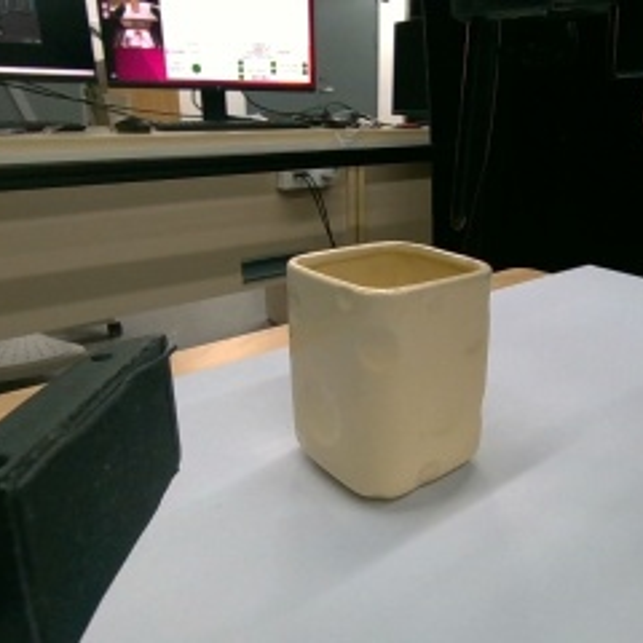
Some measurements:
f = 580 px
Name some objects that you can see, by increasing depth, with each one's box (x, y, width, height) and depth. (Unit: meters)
beige ceramic cup: [287, 241, 203, 257], 0.247 m
white power outlet: [276, 169, 62, 21], 1.575 m
computer monitor: [94, 0, 222, 121], 1.647 m

